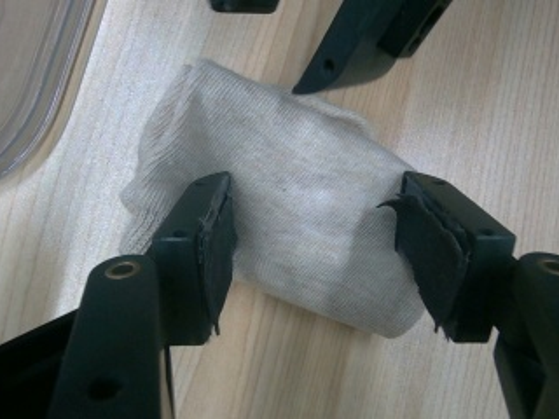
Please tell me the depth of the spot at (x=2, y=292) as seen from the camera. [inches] Around 4.9 inches.
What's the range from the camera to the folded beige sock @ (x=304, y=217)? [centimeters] Around 9.9 centimeters.
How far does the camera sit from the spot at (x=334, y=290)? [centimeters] Around 10.5 centimeters.
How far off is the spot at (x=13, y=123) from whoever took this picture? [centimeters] Around 13.0 centimeters.
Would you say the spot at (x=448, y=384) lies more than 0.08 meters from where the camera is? Yep.
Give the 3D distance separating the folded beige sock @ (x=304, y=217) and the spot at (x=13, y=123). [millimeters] Around 106 millimeters.
